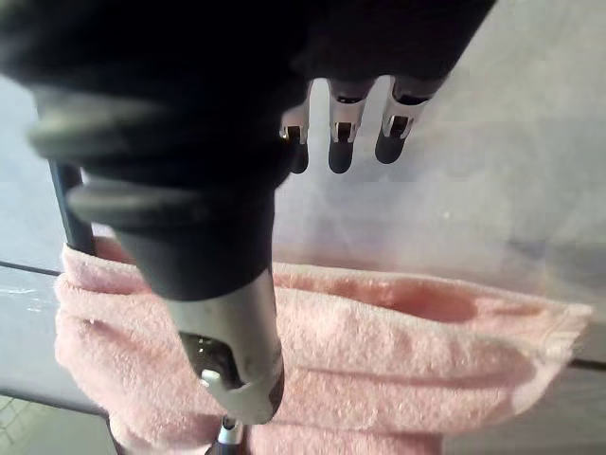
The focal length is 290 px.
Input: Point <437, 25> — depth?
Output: 61 mm
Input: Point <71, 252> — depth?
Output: 197 mm
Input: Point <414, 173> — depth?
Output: 192 mm
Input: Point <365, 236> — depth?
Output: 212 mm
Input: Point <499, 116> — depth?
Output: 172 mm
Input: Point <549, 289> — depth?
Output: 215 mm
